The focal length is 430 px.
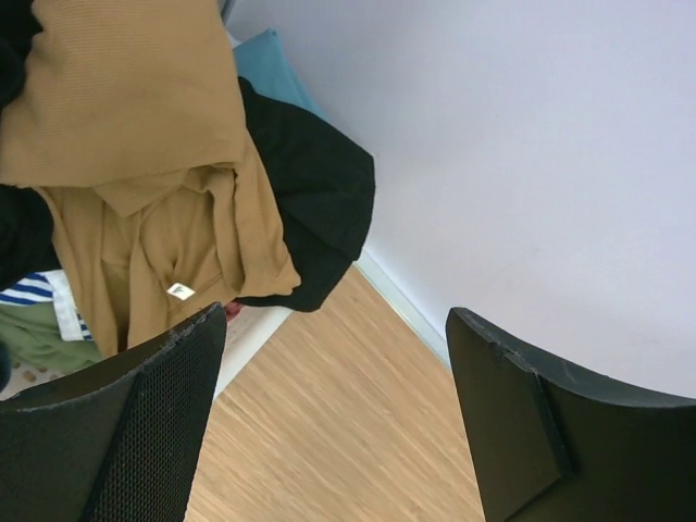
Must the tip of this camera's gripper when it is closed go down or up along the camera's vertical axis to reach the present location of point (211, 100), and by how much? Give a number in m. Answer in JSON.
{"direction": "up", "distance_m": 0.123}

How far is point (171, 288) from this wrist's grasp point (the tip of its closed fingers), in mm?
196

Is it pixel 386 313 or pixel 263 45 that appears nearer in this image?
pixel 263 45

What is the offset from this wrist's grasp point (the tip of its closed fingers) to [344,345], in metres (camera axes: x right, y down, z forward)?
(-0.002, 0.076, 0.341)

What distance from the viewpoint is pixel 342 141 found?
1.287 feet

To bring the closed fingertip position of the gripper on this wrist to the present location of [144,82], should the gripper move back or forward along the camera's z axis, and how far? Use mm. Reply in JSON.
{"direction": "forward", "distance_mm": 94}

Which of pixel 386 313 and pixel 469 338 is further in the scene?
pixel 386 313

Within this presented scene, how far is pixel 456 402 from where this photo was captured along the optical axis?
557 mm

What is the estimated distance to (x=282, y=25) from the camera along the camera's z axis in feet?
1.28

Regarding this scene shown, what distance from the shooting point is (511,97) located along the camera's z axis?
31.9cm

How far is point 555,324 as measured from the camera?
44.9 centimetres

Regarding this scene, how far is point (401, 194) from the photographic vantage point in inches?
17.64

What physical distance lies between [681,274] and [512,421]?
0.34 metres

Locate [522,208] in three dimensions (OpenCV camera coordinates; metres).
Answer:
(0.154, -0.049, 0.378)

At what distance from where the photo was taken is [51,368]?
0.33 metres

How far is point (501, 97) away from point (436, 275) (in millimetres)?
228

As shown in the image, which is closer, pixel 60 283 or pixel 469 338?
pixel 469 338

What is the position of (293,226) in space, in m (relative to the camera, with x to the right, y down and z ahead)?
(-0.047, -0.031, 0.357)

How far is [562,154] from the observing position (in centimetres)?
32.7

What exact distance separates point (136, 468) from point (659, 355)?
1.528 ft

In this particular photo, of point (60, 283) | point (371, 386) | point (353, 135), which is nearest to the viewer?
point (60, 283)

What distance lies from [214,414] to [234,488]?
70 mm

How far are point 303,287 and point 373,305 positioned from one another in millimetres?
186

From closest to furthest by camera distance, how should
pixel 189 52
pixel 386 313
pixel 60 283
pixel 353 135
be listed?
1. pixel 189 52
2. pixel 60 283
3. pixel 353 135
4. pixel 386 313

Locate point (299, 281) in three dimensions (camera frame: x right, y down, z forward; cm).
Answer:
(-4.0, 1.4, 34.6)

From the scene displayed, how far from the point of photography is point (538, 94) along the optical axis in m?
0.31
